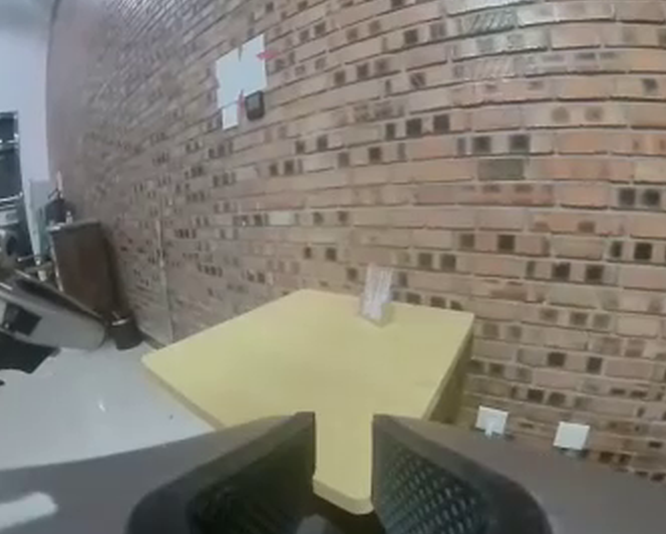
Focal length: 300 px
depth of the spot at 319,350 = 665 mm
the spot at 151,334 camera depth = 2278 mm
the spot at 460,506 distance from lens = 67 mm
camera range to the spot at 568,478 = 58 mm
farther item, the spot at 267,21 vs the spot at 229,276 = the spot at 229,276
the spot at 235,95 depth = 1088 mm
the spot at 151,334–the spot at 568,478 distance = 2762 mm
